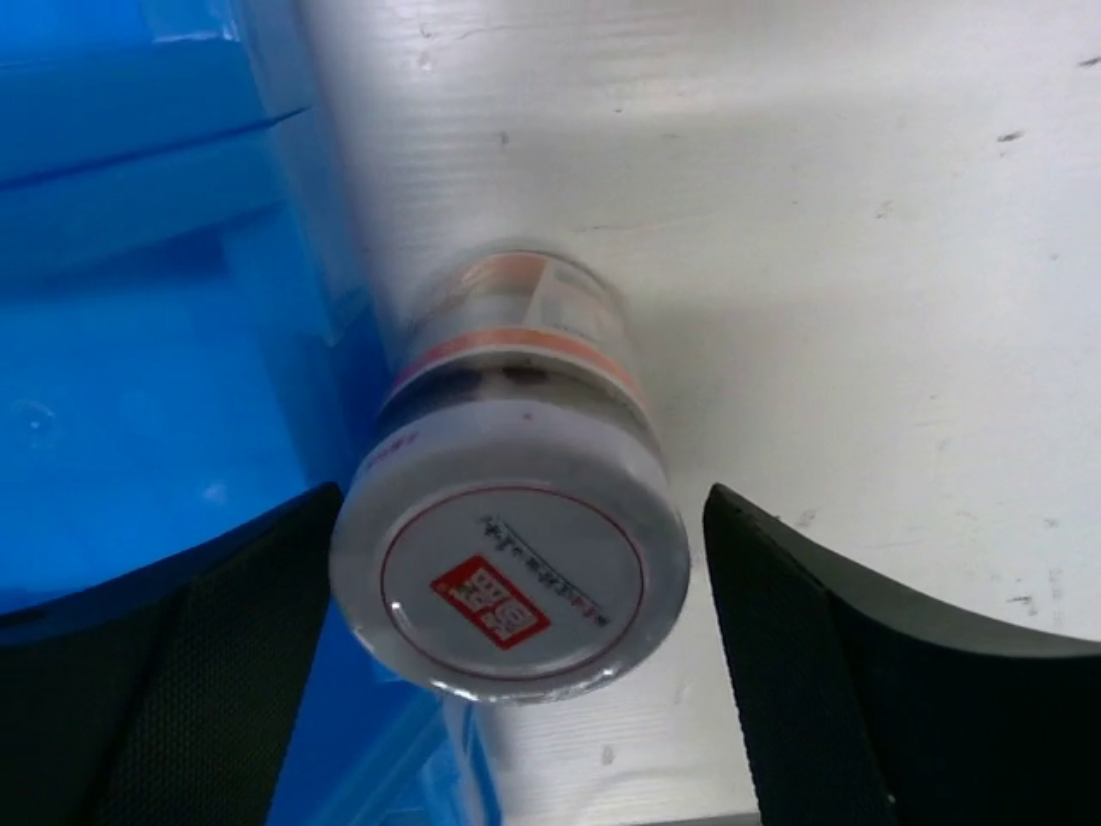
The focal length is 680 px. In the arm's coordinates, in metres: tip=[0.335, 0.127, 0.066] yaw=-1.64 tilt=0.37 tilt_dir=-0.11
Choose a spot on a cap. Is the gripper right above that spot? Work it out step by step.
Cap: at (510, 563)
Spot straight below the gripper: (522, 498)
Gap right in the image ≈ -0.001 m
Gap up in the image ≈ 0.014 m (measured parallel to the ground, though from here the point appears below the landing spot)
Image right, in the arm's axes = (cos(yaw), sin(yaw)) = (cos(-1.64), sin(-1.64)) = (-0.069, -0.998)
Image up, in the arm's axes = (-sin(yaw), cos(yaw)) = (0.998, -0.069)
Move = gap right * image right + gap up * image up = -0.001 * (-0.069, -0.998) + 0.014 * (0.998, -0.069) = (0.014, 0.000) m
New position = tip + move = (0.335, 0.127) + (0.014, 0.000) = (0.349, 0.127) m
Distance to move = sqrt(0.014^2 + 0.000^2) = 0.014 m
Lined up (within 0.02 m)? 0.014 < 0.02, so yes
